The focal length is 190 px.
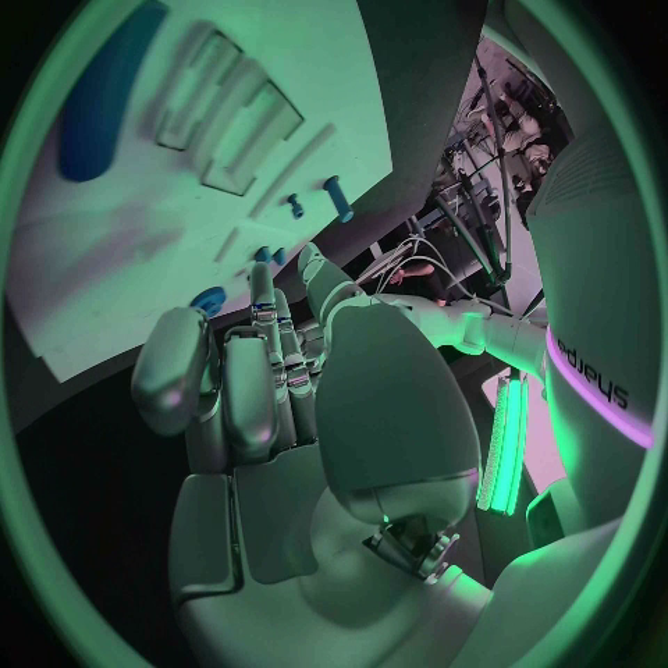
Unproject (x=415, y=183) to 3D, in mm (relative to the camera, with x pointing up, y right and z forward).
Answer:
(269, 195, 342)

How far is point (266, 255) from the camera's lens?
23.7 centimetres

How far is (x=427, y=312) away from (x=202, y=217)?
388mm

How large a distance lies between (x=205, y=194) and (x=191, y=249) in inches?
2.38

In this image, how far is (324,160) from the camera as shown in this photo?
0.524 feet

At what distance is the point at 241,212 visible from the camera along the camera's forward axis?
16.3 centimetres

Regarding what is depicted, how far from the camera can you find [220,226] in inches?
6.28

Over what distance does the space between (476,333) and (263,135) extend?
1.638ft

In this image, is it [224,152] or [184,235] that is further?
[184,235]

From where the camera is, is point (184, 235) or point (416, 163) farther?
point (416, 163)

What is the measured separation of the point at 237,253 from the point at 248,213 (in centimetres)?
6.0

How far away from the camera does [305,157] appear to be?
0.144 meters

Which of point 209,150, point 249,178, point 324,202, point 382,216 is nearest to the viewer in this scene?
point 209,150

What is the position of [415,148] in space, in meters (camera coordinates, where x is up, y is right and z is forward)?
(0.231, 0.135, 0.219)

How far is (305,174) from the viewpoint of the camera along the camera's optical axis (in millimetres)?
163

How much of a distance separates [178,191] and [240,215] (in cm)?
7.3

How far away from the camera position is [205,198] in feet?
0.393

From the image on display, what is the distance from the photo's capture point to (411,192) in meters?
0.384

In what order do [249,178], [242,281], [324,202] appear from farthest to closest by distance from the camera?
[242,281] → [324,202] → [249,178]

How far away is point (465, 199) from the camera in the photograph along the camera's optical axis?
59.7 centimetres

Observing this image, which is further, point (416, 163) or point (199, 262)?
point (416, 163)

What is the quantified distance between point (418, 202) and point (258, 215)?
513 millimetres

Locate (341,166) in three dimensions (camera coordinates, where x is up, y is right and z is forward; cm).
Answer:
(15.3, 1.5, 18.3)
